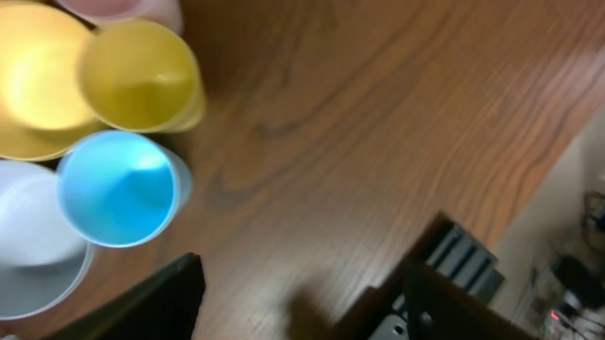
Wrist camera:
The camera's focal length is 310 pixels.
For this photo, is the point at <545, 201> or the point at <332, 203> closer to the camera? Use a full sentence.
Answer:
From the camera's viewpoint, the closer of the point at <545, 201> and the point at <332, 203> is the point at <332, 203>.
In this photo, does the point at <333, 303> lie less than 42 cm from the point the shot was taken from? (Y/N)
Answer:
Y
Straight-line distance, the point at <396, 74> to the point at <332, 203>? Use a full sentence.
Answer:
The segment joining the point at <396, 74> and the point at <332, 203> has a length of 14.4 cm.
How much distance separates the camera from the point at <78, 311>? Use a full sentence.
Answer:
The camera is separated from the point at <78, 311> by 27.6 cm.
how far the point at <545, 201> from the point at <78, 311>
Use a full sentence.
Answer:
Taking depth into account, the point at <545, 201> and the point at <78, 311> are 171.1 cm apart.
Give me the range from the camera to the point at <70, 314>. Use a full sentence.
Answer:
The estimated depth of the point at <70, 314> from the camera is 27.5 cm.
